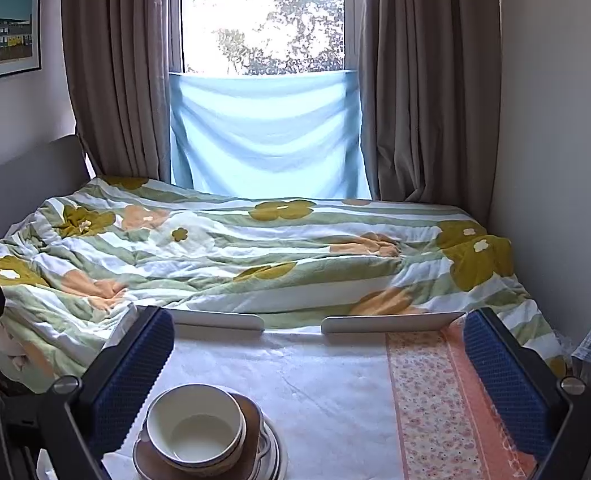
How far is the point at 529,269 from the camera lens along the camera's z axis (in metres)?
1.093

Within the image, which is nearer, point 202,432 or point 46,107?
point 202,432

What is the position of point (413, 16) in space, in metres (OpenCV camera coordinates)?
(0.474, -0.912, 1.145)

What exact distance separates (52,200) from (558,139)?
194.3cm

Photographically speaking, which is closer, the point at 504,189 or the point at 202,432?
the point at 202,432

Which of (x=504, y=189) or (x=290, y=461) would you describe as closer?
(x=290, y=461)

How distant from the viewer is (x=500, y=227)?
52.90 inches

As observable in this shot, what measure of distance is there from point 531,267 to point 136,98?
75.79 inches

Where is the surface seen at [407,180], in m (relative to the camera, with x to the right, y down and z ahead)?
(0.525, -0.278, 1.553)

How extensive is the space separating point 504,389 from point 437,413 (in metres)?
0.438

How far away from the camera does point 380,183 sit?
162.8 centimetres

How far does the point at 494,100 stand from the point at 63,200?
1967 mm

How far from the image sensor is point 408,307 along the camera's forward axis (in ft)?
3.001

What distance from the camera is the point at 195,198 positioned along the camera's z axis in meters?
1.663

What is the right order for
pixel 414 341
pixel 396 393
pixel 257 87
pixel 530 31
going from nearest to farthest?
pixel 396 393 → pixel 414 341 → pixel 530 31 → pixel 257 87

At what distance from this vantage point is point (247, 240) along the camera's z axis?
1.293 metres

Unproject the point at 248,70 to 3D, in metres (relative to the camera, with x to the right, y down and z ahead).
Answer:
(-0.249, -0.850, 1.601)

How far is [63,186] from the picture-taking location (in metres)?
1.464

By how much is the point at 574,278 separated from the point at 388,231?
0.699 meters

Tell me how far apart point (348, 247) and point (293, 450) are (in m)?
0.848

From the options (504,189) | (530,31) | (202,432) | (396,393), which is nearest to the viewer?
(202,432)

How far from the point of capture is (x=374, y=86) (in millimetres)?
1412

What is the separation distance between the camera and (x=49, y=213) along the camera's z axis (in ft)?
3.816
